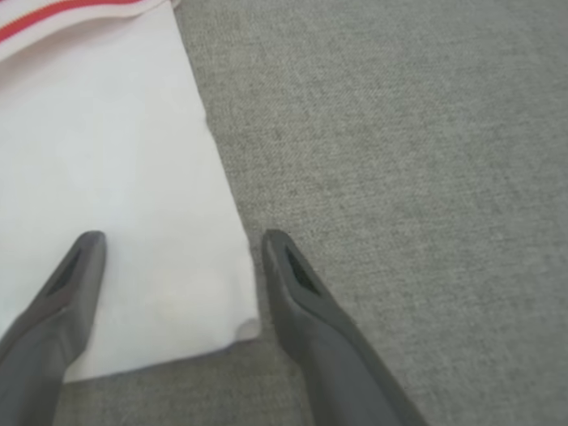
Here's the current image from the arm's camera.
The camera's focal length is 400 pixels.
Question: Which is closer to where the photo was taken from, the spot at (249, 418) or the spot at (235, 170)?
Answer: the spot at (249, 418)

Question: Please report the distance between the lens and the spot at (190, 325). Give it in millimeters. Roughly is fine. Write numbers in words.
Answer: eighty-five millimetres

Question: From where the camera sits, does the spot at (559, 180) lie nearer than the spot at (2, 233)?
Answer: no

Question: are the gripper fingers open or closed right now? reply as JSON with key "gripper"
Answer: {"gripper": "open"}

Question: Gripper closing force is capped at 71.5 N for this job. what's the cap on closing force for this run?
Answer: 71.5 N

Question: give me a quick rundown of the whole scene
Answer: A white piece of cloth lies on a grey woven-looking surface, with a red stripe on white material at the top left. Two dark grey gripper fingers reach in from the bottom, one over the cloth and one just beside its edge. The rest of the grey surface on the right is bare.

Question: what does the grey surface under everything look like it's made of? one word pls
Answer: Fabric

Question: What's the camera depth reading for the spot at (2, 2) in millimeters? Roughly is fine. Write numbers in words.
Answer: ninety-six millimetres

